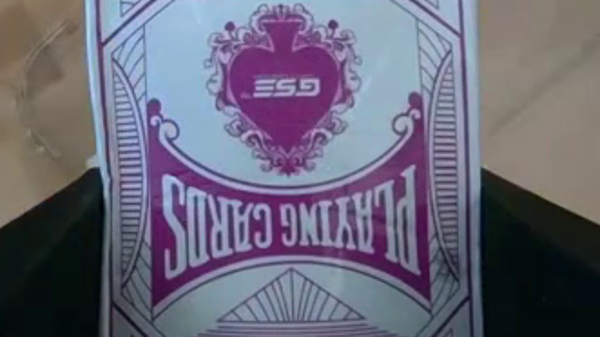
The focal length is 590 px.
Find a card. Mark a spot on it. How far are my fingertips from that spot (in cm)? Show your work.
Where the fingertips would meet: pixel (286, 189), depth ≈ 11.0 cm
Card: pixel (281, 20), depth ≈ 9.0 cm
Forward = object depth - fingertip depth = 9.0 - 11.0 = -2.0 cm
Right of the fingertips ≈ -0.2 cm
Down from the fingertips ≈ -2.9 cm
Straight-line distance = √(forward² + right² + down²) = √((-2.0)² + (-0.2)² + (-2.9)²) = 3.5 cm
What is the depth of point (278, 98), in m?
0.089
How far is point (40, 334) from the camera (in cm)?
6.9
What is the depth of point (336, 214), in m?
0.088
